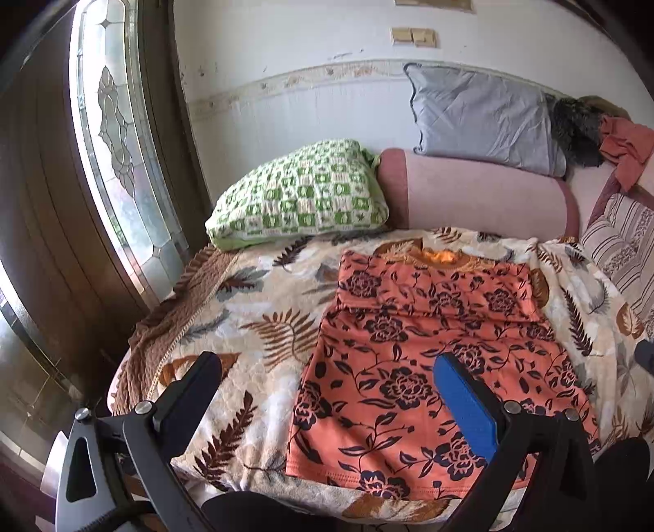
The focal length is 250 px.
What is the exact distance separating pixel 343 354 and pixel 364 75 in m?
0.991

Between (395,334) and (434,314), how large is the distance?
87mm

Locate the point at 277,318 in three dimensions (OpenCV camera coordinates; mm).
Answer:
(-96, 72, 482)

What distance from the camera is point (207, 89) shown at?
852mm

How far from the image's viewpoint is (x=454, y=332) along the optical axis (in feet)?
1.310

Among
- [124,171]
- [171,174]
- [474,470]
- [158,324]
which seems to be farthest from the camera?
[171,174]

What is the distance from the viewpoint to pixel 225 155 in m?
1.053

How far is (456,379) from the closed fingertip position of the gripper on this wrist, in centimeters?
6.9

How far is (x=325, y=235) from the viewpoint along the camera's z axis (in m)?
0.706

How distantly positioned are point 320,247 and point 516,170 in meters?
0.756

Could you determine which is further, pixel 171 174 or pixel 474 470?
pixel 171 174

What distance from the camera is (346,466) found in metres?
0.244

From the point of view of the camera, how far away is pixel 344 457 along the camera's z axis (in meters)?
0.250

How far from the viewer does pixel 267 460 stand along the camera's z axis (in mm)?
265

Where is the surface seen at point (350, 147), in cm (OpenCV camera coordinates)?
(8.0, -44.4, 74.8)

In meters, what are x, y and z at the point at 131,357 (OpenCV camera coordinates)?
(-0.408, 0.159, 0.389)

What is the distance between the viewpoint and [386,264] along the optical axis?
1.823 ft

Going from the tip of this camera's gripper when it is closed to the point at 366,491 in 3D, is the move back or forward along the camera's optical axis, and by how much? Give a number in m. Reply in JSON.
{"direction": "forward", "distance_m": 0.088}

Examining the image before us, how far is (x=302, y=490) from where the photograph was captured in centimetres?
24.0

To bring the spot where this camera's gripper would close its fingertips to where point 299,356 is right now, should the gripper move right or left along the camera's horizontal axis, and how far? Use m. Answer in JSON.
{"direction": "left", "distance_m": 0.041}

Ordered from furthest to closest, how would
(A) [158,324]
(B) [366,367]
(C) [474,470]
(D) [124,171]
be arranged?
(D) [124,171], (A) [158,324], (B) [366,367], (C) [474,470]

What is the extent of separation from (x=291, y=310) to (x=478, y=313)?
36.4 cm

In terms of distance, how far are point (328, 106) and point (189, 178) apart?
28.29 inches

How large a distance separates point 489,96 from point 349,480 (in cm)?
110.4

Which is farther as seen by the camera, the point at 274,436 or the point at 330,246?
the point at 330,246

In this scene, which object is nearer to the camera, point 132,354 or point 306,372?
point 306,372

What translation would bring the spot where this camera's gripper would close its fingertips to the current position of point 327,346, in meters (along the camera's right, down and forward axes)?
(0.002, 0.068, 0.258)
